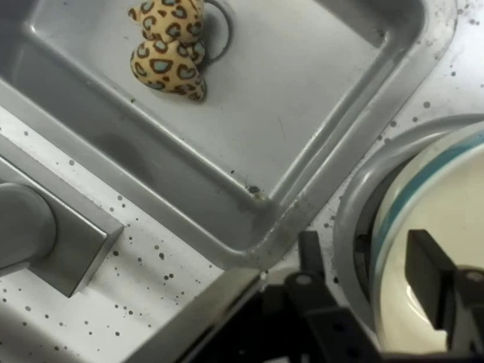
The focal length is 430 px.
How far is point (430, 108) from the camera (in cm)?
22.6
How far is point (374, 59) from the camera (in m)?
0.292
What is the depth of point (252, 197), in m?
0.328
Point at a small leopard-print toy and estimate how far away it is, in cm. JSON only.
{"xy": [166, 57], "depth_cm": 27.0}
